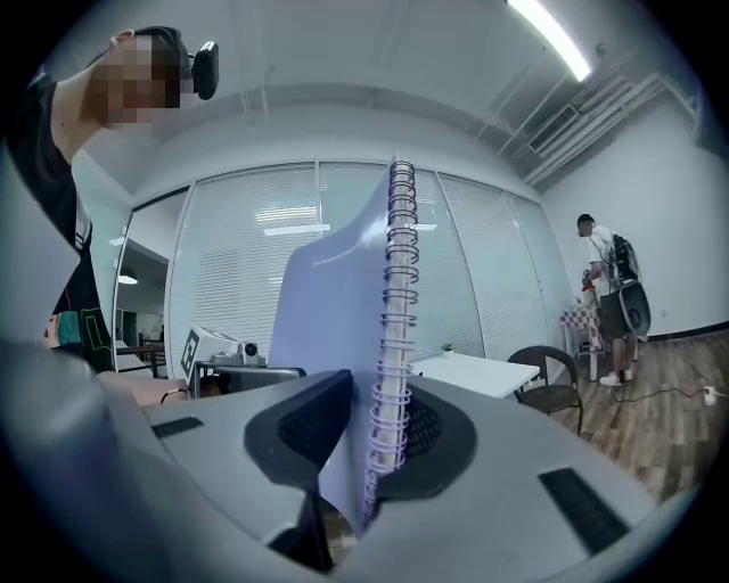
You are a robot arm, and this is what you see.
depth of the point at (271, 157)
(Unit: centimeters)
117.0 cm

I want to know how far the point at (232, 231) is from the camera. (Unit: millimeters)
999 mm

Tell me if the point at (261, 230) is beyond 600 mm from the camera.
yep

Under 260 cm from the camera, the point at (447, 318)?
yep

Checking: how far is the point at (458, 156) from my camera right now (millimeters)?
1606 mm

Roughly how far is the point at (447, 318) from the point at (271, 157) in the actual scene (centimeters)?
192.5 cm

